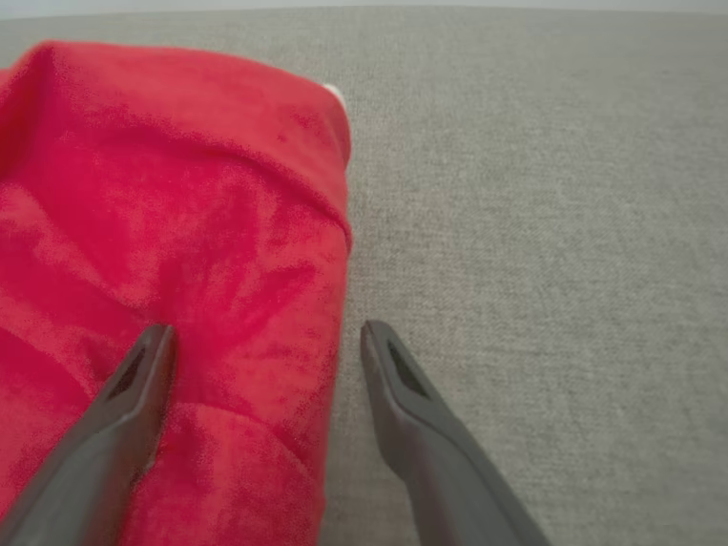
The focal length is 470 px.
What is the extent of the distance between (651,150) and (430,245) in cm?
9.4

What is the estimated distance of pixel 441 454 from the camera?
3.00 inches

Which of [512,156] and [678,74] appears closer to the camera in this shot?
[512,156]

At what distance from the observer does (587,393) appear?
0.383 ft

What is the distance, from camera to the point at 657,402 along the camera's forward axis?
11.7 centimetres

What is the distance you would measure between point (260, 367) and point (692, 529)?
9.4 centimetres

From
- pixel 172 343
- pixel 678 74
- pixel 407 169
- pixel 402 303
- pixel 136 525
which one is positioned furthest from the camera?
pixel 678 74

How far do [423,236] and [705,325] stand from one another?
0.247ft

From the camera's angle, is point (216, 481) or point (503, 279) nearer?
point (216, 481)

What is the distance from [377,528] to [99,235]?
0.089 metres

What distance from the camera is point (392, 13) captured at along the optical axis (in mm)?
269

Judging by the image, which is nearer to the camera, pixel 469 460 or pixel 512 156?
pixel 469 460

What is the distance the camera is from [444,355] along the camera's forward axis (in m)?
0.119

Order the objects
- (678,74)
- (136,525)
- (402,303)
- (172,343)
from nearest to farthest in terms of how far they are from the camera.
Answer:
(136,525), (172,343), (402,303), (678,74)

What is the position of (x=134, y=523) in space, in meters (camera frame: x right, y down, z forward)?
(-0.039, 0.043, 0.070)

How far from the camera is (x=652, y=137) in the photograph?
18.6 cm

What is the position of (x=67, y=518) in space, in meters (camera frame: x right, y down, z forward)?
(-0.041, 0.034, 0.055)

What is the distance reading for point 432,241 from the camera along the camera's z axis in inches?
5.67

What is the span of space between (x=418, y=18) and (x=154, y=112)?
7.93 inches

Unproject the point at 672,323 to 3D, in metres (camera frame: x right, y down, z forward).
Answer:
(0.079, 0.013, 0.132)

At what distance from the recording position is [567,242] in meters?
0.147

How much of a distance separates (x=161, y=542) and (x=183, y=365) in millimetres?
38

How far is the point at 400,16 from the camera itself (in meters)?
0.264
